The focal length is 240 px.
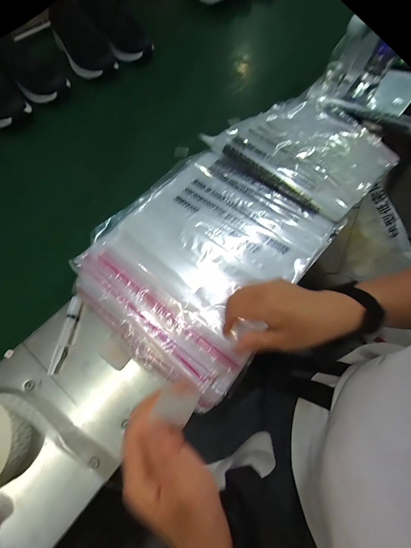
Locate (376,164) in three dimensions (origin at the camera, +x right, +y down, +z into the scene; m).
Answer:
(0.348, -0.223, 0.490)

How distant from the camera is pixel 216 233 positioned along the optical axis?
0.398 m

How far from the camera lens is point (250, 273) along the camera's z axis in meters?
0.375

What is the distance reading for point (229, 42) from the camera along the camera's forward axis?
1.093m

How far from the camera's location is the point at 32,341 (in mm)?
388

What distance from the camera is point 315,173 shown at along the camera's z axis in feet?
1.457

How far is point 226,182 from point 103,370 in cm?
38.5

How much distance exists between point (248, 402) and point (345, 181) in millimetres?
456

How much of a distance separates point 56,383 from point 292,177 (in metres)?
0.511

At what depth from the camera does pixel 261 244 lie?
392mm

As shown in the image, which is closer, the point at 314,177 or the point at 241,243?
the point at 241,243

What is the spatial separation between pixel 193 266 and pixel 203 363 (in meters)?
0.144

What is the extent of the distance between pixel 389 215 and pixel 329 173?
0.312 m

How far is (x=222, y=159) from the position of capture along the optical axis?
18.61 inches

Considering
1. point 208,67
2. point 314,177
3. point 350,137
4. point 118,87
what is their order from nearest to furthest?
point 314,177 < point 350,137 < point 118,87 < point 208,67

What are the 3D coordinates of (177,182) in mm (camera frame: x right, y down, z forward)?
(-51, -168, 440)

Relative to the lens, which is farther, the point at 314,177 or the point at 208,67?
the point at 208,67

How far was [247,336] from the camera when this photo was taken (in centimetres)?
25.0

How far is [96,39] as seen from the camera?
26.83 inches

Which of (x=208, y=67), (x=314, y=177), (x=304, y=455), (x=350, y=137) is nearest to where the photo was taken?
(x=304, y=455)

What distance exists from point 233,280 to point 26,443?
1.189 feet

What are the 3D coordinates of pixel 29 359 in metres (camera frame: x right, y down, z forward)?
(-0.277, 0.135, 0.378)
